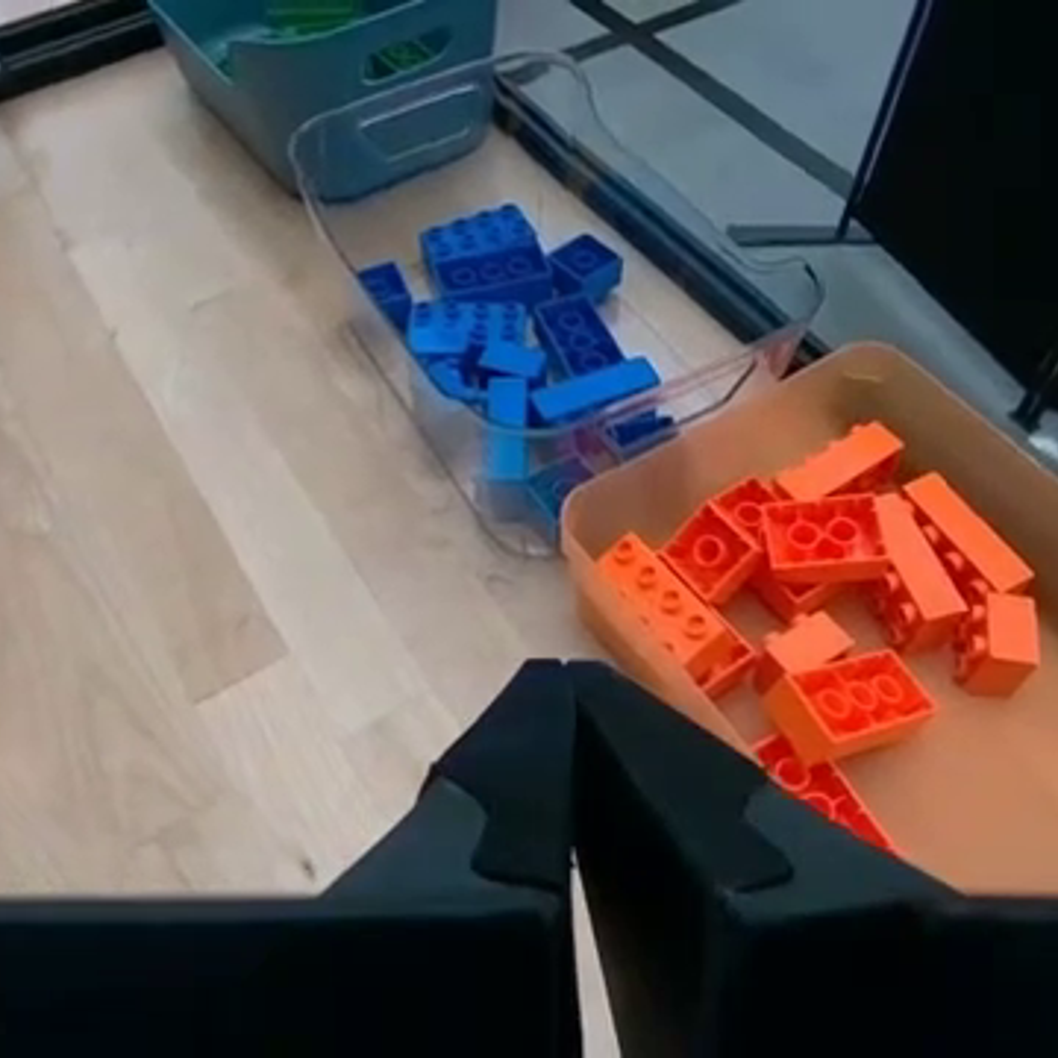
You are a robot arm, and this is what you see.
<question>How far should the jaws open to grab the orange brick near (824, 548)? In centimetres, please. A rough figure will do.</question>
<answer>5</answer>
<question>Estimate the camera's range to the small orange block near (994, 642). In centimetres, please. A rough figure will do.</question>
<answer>39</answer>
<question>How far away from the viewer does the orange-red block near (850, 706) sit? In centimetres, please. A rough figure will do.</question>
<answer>37</answer>
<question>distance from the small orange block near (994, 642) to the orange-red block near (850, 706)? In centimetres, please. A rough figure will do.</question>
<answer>7</answer>
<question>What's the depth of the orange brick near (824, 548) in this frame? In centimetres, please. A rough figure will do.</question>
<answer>41</answer>
